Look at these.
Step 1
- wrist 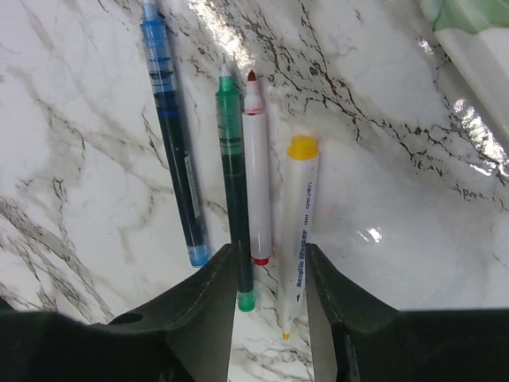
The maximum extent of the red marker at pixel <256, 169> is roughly 8.5 centimeters.
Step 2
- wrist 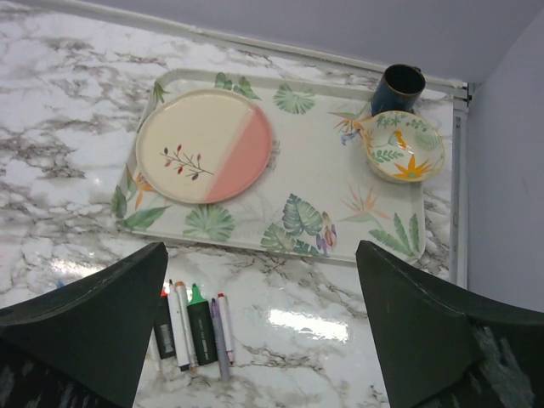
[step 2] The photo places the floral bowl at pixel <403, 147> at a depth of 52.5 centimeters.
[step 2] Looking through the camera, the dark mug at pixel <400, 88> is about 52.9 centimeters away.
